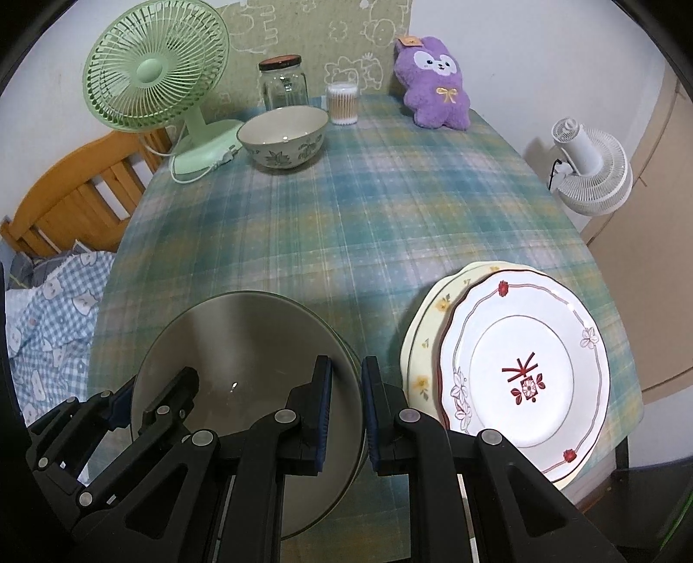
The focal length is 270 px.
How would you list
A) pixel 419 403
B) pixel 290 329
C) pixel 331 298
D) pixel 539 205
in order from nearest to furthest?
pixel 290 329
pixel 419 403
pixel 331 298
pixel 539 205

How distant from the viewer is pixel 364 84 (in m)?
0.442

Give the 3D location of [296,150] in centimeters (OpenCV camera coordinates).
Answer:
(-5.8, -17.7, 28.4)

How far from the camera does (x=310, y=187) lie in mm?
323

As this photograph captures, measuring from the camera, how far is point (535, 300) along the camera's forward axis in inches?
7.54

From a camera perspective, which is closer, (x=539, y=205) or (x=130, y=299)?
(x=130, y=299)

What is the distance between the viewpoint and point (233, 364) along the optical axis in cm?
15.6

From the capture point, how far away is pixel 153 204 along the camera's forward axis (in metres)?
0.335

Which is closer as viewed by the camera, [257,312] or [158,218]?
[257,312]

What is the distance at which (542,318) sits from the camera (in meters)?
0.193

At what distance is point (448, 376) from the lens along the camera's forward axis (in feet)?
0.526

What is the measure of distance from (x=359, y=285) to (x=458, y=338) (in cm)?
11.0

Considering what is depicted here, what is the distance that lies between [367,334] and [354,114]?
15.63 inches

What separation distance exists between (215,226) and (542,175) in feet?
3.327

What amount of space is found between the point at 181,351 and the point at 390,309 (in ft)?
0.573

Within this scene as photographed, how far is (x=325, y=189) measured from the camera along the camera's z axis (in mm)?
319

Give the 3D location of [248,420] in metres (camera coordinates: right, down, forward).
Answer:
(-0.064, 0.083, 0.156)
